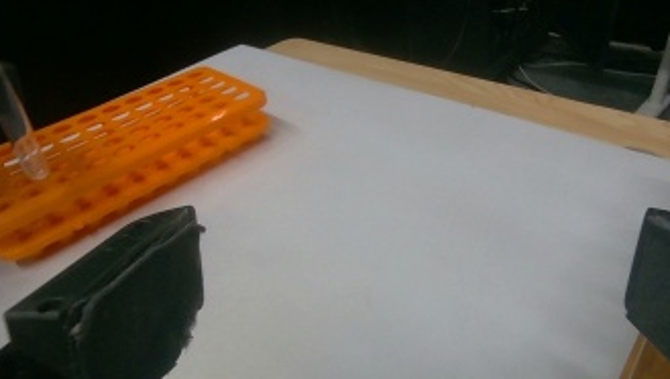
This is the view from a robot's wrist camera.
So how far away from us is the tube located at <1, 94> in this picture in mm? roughly 265 mm
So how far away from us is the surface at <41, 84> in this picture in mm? roughly 992 mm
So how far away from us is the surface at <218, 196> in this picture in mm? roughly 380 mm
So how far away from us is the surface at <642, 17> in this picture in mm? roughly 1749 mm
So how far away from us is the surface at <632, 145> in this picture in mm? roughly 380 mm
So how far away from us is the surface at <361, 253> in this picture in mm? roughly 301 mm
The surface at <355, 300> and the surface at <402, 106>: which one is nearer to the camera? the surface at <355, 300>
